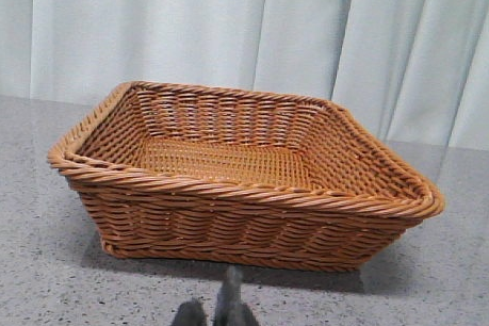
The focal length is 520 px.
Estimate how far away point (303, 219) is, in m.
0.30
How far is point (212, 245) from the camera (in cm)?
32.8
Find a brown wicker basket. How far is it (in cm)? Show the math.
Pixel: (240, 207)
Edges: (49, 164), (438, 190)
Size in the image = √((438 − 49)² + (190 − 164)²) = 390 px
Real size ≈ 23.9 cm
Distance from the camera = focal length × real size / size in the image = 520 × 23.9 / 390 = 31.9 cm
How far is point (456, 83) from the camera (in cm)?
77.2
